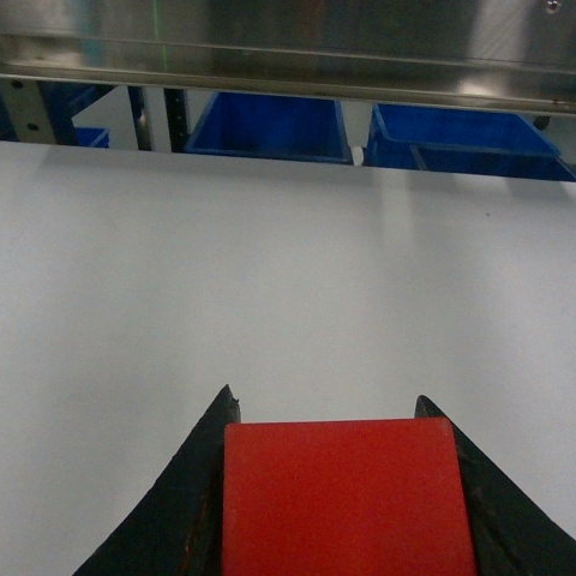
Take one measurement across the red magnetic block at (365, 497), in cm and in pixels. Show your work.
Actual size: about 3.5 cm
Edge pixels: (225, 497), (462, 497)
Size in the image = 462 - 225 = 237 px
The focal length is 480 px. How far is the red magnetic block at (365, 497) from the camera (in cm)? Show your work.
Distance from the camera = focal length * actual size / size in the image = 480 * 3.5 / 237 = 7.1 cm
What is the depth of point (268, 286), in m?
0.352
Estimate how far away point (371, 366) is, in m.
0.310
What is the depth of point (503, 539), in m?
0.064
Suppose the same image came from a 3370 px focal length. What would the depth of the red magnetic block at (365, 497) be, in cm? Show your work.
Distance from the camera = focal length * actual size / size in the image = 3370 * 3.5 / 237 = 49.8 cm
